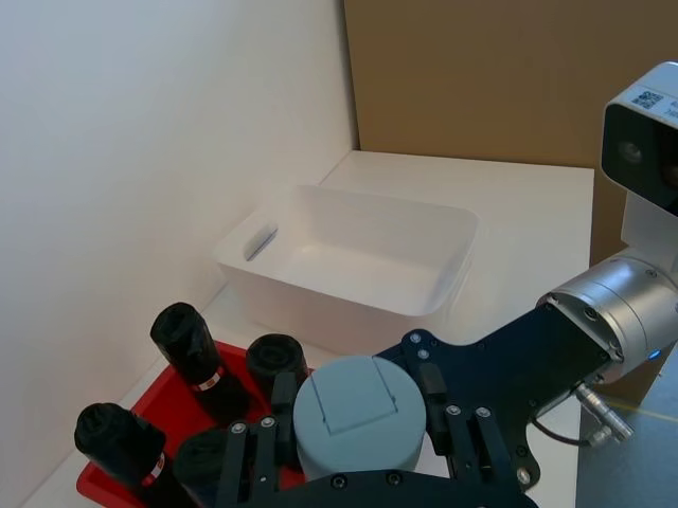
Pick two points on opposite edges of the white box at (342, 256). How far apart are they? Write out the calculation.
Actual size ≈ 21.9 cm
Opposite edges: (328, 348), (353, 192)
Size in pixels = sqrt((353 - 328)^2 + (348 - 192)^2) = 158 px
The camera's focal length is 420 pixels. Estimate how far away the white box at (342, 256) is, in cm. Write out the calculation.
Distance = focal length * actual size / size in pixels = 420 * 21.9 / 158 = 58.2 cm
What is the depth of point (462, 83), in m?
0.81
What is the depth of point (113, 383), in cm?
49.9
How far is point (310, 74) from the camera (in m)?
0.79
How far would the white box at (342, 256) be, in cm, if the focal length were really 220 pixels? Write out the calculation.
Distance = focal length * actual size / size in pixels = 220 * 21.9 / 158 = 30.5 cm
